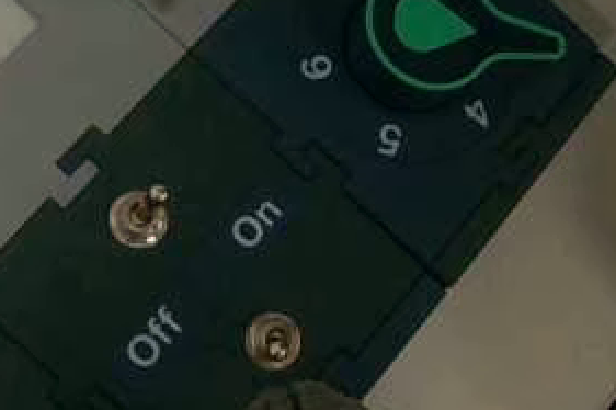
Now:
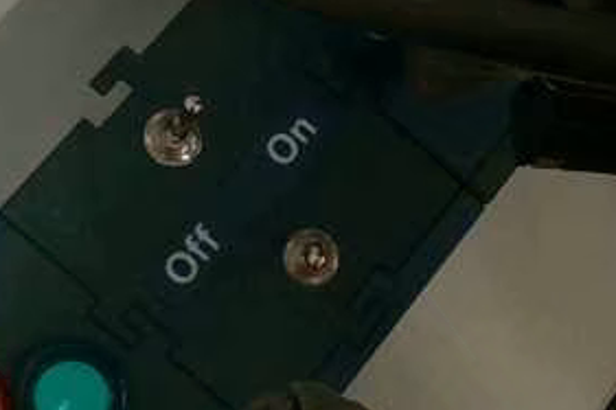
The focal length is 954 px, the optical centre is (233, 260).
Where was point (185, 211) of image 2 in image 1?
[148, 294]
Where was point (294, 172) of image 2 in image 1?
[259, 255]
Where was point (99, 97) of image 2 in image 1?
[65, 177]
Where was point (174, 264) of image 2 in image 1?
[136, 347]
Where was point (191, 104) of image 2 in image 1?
[157, 192]
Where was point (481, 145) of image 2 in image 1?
[444, 230]
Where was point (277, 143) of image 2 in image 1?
[242, 226]
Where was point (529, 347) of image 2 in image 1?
out of view
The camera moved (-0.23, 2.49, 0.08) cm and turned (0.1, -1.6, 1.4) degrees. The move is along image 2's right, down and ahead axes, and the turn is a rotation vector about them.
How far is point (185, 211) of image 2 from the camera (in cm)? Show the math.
Same point in image 1: (148, 294)
Lens distortion: small
Without the rotation = (148, 294) rotated by (-0.1, 1.6, -1.4) degrees = (176, 297)
Disparity in y = 297 - 211 = 86 px
Pixels from centre = 297 - 260 = 37 px
Depth = (focal length × move down - pixels from centre × move ahead) / disparity = (954 × 2.49 - 37 × 0.08) / 86 = (2375.46 - 2.96) / 86 = 2372.5 / 86 = 27.6 cm
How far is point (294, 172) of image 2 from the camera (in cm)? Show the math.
Same point in image 1: (259, 255)
Lens distortion: small
Without the rotation = (259, 255) rotated by (-0.1, 1.6, -1.4) degrees = (286, 256)
Disparity in y = 256 - 172 = 84 px
Pixels from centre = 256 - 260 = -4 px
Depth = (focal length × move down - pixels from centre × move ahead) / disparity = (954 × 2.49 - (-4) × 0.08) / 84 = (2375.46 - (-0.32)) / 84 = 2375.78 / 84 = 28.3 cm
